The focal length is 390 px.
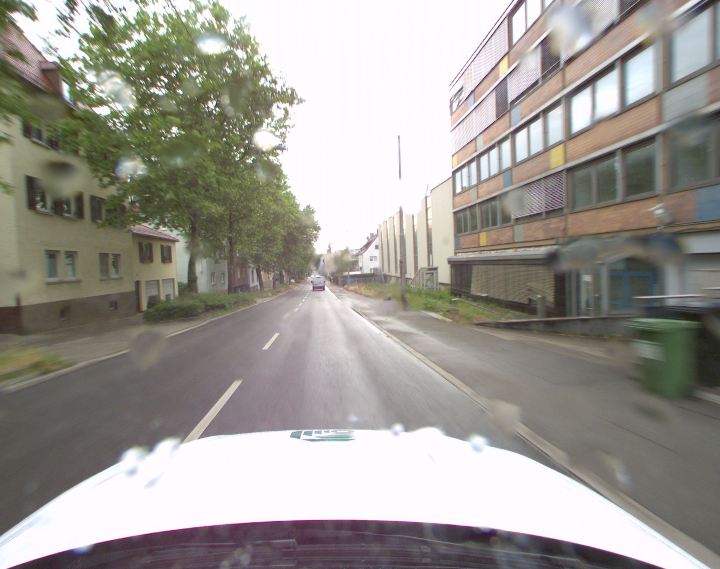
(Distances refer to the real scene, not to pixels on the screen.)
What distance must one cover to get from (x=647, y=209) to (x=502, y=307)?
35.6ft

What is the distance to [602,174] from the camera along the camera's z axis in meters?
19.2

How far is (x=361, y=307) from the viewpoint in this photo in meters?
21.6

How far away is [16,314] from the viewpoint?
1381 centimetres

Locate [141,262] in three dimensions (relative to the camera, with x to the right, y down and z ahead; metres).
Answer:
(-14.90, -1.45, 25.21)

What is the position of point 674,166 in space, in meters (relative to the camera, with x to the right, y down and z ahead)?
(10.12, -3.79, 13.99)

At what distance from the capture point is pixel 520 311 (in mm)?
22395

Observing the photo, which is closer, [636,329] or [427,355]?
[636,329]

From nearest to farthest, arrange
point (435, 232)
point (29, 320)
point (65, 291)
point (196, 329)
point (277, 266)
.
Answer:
point (196, 329)
point (29, 320)
point (65, 291)
point (435, 232)
point (277, 266)

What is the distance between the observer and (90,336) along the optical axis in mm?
12415

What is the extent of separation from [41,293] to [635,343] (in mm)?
19246

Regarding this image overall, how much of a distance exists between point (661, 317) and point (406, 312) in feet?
41.5

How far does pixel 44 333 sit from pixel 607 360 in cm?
1859

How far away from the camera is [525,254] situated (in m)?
21.8

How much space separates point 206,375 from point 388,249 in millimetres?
58223

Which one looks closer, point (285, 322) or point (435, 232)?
point (285, 322)

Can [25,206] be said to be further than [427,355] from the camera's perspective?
Yes

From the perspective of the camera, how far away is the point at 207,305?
57.3 ft

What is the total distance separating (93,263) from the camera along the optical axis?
1879 cm

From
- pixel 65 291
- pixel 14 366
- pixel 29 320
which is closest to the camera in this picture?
pixel 14 366

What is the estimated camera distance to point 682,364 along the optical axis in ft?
17.2

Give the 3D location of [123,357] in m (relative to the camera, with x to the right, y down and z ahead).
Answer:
(-5.13, 1.56, 7.97)

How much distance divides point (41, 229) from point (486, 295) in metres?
24.9
